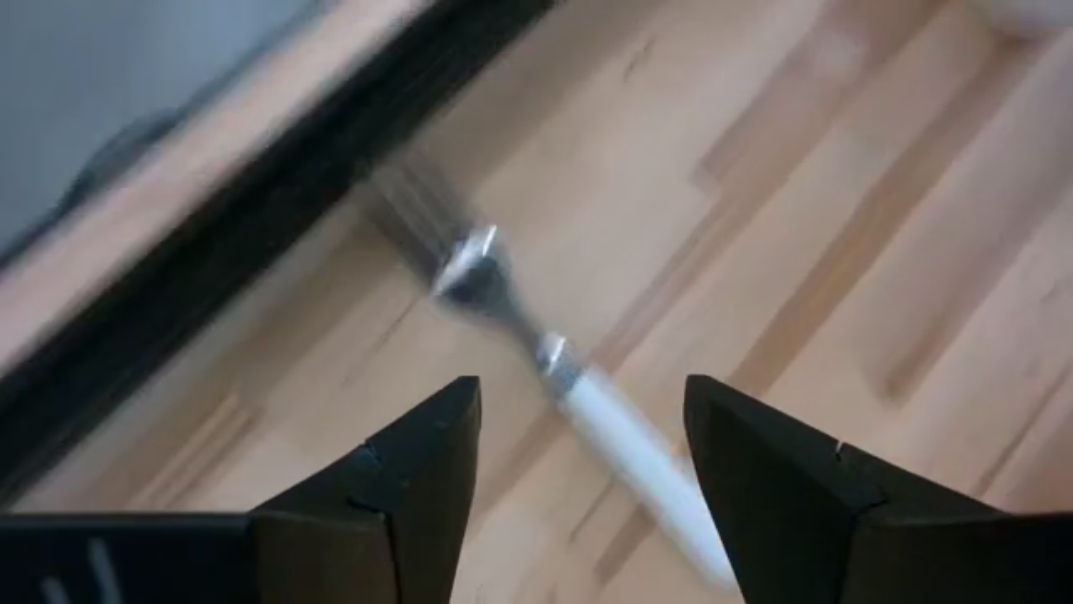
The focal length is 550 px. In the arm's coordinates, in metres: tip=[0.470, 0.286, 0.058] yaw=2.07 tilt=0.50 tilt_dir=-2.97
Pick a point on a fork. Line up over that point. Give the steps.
Fork: pixel (505, 319)
Spot straight below the gripper: (545, 392)
Error right in the image ≈ -0.011 m
Error up in the image ≈ 0.021 m
Image right, in the arm's axes = (cos(yaw), sin(yaw)) = (cos(2.07), sin(2.07)) = (-0.479, 0.878)
Image up, in the arm's axes = (-sin(yaw), cos(yaw)) = (-0.878, -0.479)
Move = error right × image right + error up × image up = -0.011 × (-0.479, 0.878) + 0.021 × (-0.878, -0.479) = (-0.013, -0.020) m
Goal = tip + move = (0.470, 0.286) + (-0.013, -0.020) = (0.457, 0.266) m
Distance to move = √((-0.013)² + (-0.020)²) = 0.024 m
Already lined up (within 0.02 m)? 0.024 ≥ 0.02, so no
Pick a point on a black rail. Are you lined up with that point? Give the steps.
Black rail: pixel (253, 252)
Spot straight below the gripper: (545, 392)
Error right in the image ≈ -0.079 m
Error up in the image ≈ 0.037 m
Image right, in the arm's axes = (cos(yaw), sin(yaw)) = (cos(2.07), sin(2.07)) = (-0.479, 0.878)
Image up, in the arm's axes = (-sin(yaw), cos(yaw)) = (-0.878, -0.479)
Move = error right × image right + error up × image up = -0.079 × (-0.479, 0.878) + 0.037 × (-0.878, -0.479) = (0.005, -0.087) m
Goal = tip + move = (0.470, 0.286) + (0.005, -0.087) = (0.475, 0.199) m
Distance to move = √(0.005² + (-0.087)²) = 0.087 m
Lined up (within 0.02 m)? 0.087 ≥ 0.02, so no
